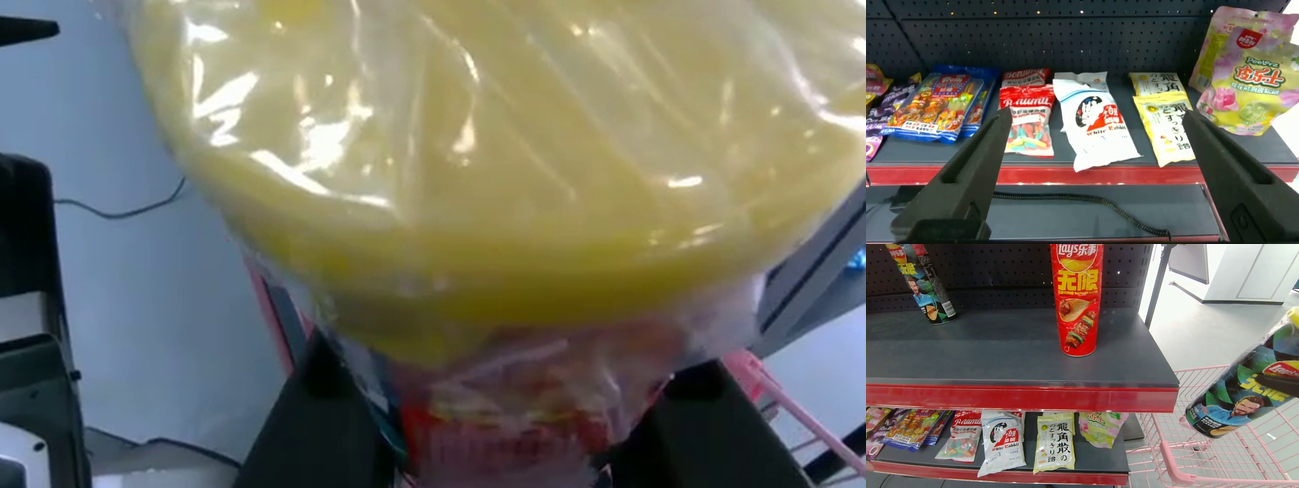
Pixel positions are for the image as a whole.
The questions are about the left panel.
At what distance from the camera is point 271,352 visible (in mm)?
1071

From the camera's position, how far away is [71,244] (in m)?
1.249

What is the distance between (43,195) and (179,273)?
60.4cm

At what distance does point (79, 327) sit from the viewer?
1120 mm

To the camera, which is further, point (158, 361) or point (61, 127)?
point (61, 127)

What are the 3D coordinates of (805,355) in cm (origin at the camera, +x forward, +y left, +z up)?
(116.4, -78.7, -23.4)

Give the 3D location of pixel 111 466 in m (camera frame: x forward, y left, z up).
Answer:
(0.751, 0.423, -0.294)

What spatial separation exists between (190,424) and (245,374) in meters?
0.122

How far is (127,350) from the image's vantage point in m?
1.080

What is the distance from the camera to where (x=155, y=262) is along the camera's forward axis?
3.964ft

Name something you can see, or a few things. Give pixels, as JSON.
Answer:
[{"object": "yellow lid", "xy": [525, 110]}]

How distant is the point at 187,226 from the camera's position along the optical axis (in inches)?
49.89

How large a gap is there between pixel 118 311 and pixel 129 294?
42 mm

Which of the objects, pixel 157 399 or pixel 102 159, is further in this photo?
pixel 102 159

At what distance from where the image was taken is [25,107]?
5.019ft

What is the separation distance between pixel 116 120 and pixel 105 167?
0.572ft

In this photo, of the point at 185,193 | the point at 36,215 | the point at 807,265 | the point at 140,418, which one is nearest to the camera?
the point at 807,265

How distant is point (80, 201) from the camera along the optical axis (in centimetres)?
131.8
